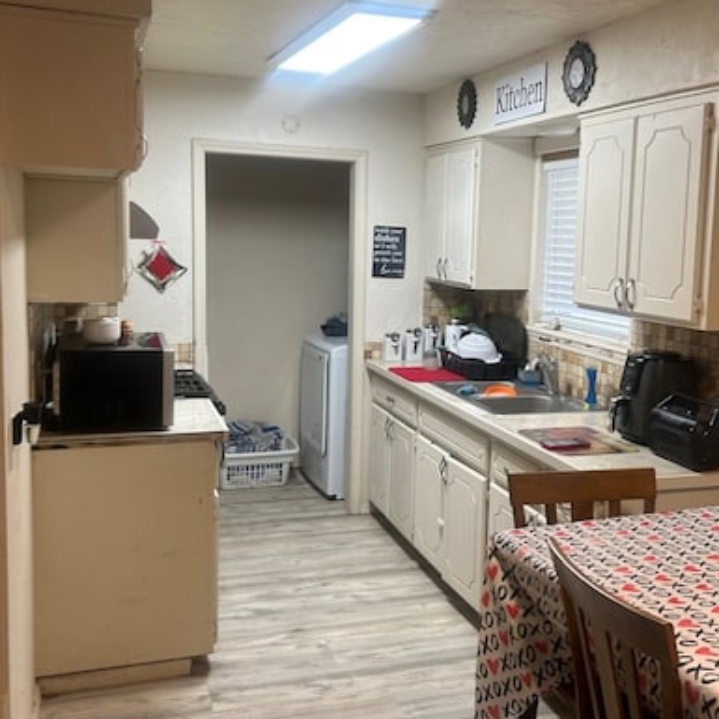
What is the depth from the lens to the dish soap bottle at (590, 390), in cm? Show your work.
Opposite edges: (591, 366), (590, 409)
True size across the view ≈ 19.2 cm
Apparent size = sqrt((591 - 590)^2 + (409 - 366)^2) = 43 px
Focal length ≈ 830 px
Depth = focal length * true size / apparent size = 830 * 19.2 / 43 = 370.6 cm
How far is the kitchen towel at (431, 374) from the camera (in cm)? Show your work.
Opposite edges: (395, 374), (459, 375)
True size across the view ≈ 34.5 cm
Apparent size = sqrt((459 - 395)^2 + (375 - 374)^2) = 64 px
Depth = focal length * true size / apparent size = 830 * 34.5 / 64 = 447.4 cm
